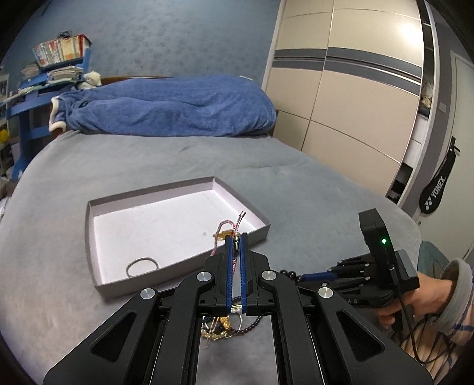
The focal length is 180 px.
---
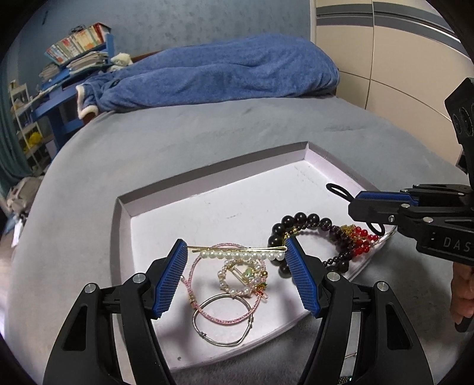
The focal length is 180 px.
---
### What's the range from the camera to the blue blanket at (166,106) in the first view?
The depth is 86.6 centimeters.

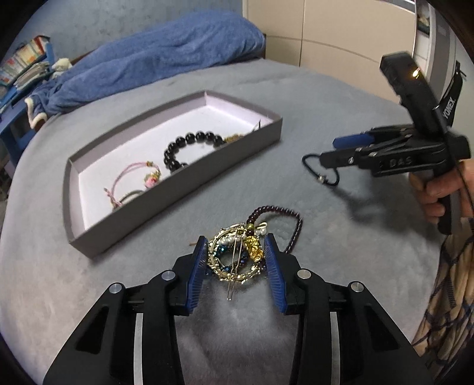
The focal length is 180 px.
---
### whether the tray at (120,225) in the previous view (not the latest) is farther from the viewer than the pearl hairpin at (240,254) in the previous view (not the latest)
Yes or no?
Yes.

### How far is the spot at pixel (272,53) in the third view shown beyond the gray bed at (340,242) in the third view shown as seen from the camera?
The gap is 121.7 centimeters.

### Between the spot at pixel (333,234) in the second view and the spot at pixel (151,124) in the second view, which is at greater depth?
It would be the spot at pixel (151,124) in the second view.

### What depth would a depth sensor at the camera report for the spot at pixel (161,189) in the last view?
Somewhere near 15.5 centimeters.

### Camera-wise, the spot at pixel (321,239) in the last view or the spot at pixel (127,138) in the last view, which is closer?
The closer one is the spot at pixel (321,239) in the last view.

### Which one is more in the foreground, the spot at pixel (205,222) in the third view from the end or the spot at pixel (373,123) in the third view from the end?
Going with the spot at pixel (205,222) in the third view from the end.

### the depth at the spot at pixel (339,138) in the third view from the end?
124.3 centimeters, roughly.

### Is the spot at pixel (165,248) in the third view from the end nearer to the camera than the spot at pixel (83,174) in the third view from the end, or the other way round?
That's the spot at pixel (165,248) in the third view from the end.

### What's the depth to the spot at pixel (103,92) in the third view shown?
The depth is 59.7 centimeters.

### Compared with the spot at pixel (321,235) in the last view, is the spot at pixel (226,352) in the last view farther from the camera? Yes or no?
No.

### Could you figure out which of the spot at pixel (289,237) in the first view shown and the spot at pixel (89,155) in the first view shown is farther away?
The spot at pixel (89,155) in the first view shown sits farther back.

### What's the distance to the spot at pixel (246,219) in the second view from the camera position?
Roughly 20.4 centimeters from the viewpoint.

